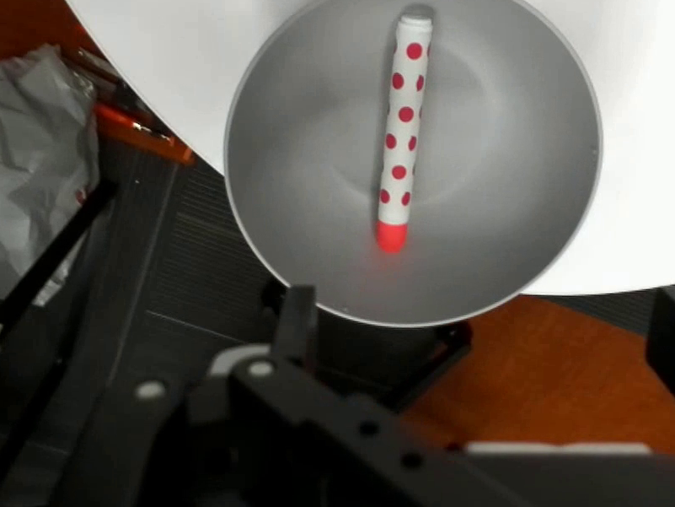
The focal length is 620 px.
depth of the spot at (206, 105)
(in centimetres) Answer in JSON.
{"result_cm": 32.6}
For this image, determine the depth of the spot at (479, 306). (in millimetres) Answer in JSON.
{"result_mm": 311}
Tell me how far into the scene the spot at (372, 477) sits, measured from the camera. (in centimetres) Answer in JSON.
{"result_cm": 8.2}
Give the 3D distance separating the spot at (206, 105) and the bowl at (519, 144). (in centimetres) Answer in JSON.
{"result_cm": 16.6}
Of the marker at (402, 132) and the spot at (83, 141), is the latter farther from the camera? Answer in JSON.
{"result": true}
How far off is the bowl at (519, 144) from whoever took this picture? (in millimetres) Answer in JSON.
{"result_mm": 321}
